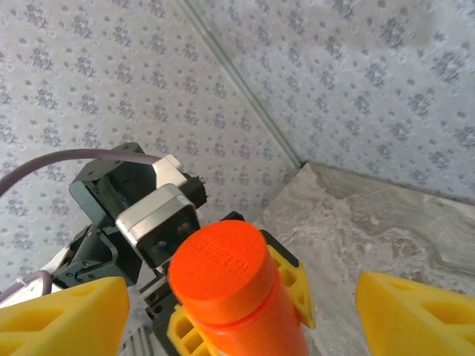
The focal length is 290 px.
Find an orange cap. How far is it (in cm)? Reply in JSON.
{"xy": [221, 272], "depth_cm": 13.2}
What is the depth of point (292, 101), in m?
0.77
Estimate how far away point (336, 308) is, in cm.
56.1
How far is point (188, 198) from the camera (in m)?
0.19
